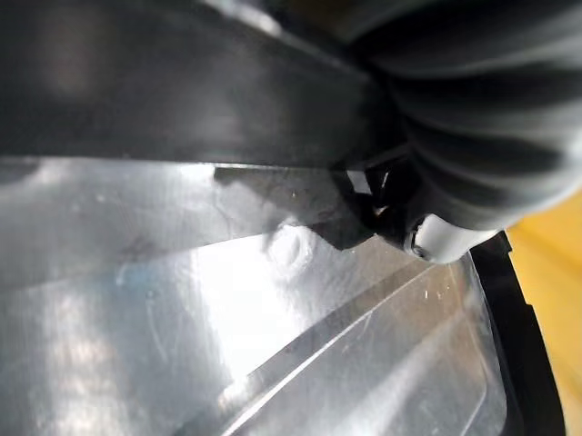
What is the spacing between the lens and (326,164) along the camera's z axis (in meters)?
0.124

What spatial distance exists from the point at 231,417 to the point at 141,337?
0.039 meters

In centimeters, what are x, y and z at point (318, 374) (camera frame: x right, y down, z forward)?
(0.7, 5.6, 10.2)

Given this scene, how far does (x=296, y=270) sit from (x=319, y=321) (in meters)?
0.022

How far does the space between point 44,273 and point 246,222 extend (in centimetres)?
5.5

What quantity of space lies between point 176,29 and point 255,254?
0.069 metres

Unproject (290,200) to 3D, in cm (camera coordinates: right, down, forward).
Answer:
(-0.4, -1.1, 11.4)

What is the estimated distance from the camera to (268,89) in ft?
0.209

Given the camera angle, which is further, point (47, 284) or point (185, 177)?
point (185, 177)

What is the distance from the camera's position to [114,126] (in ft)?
0.216

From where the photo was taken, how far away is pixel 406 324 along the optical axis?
0.144m

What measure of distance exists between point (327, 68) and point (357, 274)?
0.092 m

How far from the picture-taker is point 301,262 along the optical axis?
11.0 centimetres

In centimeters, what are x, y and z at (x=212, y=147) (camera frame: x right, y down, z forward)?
(-2.7, -2.4, 8.5)

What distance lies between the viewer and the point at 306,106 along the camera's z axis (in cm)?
7.4

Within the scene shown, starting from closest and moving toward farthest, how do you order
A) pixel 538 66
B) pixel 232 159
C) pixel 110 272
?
pixel 538 66
pixel 110 272
pixel 232 159

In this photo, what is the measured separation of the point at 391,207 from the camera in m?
0.136

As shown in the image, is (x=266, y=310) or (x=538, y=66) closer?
(x=538, y=66)

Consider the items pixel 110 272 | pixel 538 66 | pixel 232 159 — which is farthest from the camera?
pixel 232 159

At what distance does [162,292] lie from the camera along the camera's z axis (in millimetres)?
77

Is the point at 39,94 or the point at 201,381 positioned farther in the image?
the point at 201,381

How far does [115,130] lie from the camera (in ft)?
0.220

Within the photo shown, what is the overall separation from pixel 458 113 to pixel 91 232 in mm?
94
